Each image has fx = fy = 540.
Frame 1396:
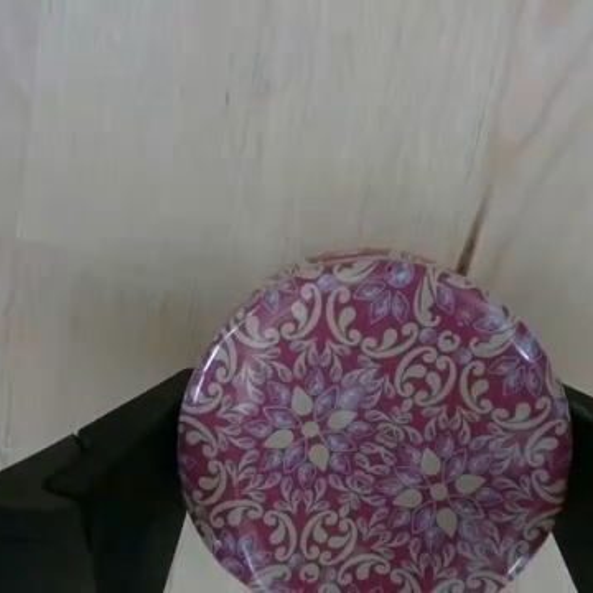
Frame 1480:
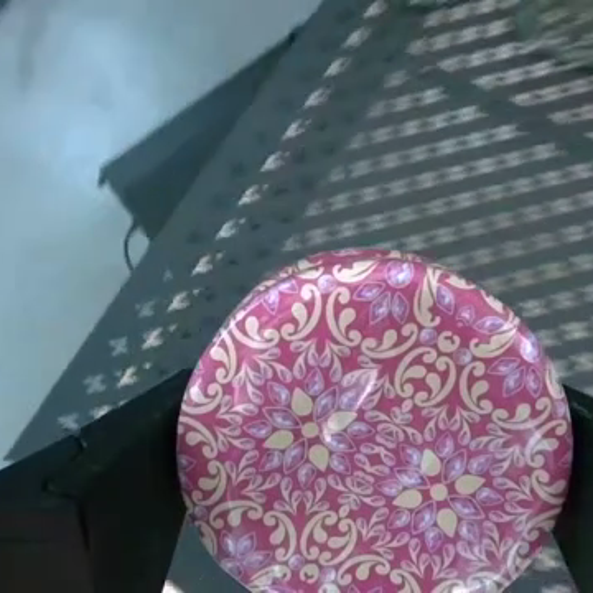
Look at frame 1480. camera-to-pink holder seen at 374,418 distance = 8.2 cm
